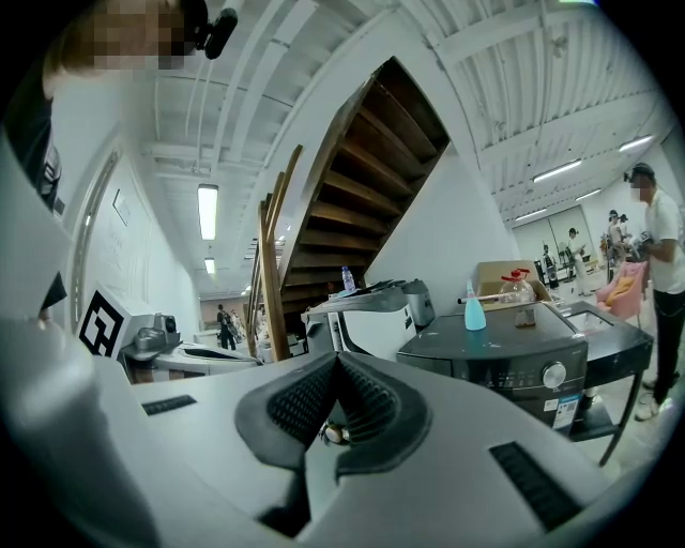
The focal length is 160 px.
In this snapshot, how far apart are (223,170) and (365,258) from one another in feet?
6.938

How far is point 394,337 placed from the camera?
2.571ft

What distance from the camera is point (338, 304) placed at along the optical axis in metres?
0.945

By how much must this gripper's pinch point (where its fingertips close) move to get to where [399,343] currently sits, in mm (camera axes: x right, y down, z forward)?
(309, 332, 680)

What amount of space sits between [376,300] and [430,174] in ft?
5.753

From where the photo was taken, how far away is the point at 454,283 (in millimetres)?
1560

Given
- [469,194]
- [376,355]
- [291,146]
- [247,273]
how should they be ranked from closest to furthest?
[376,355]
[291,146]
[469,194]
[247,273]

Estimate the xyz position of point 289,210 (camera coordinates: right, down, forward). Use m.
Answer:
(-0.722, -0.820, 2.058)

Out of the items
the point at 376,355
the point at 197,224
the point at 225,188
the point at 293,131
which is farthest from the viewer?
the point at 197,224

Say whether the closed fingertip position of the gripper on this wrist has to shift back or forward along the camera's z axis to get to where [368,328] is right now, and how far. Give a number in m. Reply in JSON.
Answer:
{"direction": "forward", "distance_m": 0.699}

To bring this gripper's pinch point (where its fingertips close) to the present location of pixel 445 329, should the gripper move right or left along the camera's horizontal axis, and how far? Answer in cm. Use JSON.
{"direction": "right", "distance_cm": 47.7}

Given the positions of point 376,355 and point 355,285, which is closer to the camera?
point 376,355

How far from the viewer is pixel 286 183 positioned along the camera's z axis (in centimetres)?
134.2

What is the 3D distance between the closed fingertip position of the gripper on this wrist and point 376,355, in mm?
787

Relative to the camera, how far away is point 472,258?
1439 millimetres

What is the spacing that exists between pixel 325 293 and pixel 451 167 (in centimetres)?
226.6

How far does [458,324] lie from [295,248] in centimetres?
130.8

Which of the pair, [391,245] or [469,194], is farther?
[391,245]

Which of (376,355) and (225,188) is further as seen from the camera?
(225,188)

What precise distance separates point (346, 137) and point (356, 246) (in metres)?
1.139

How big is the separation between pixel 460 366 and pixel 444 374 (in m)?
0.058

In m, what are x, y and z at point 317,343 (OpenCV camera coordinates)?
(-0.166, 0.475, 0.996)

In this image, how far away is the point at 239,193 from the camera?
1784mm

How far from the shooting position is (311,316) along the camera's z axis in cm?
103.9

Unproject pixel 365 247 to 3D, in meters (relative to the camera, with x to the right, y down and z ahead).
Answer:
(0.285, -0.285, 1.984)

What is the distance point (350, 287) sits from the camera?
1140mm

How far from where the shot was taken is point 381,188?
158.0 cm
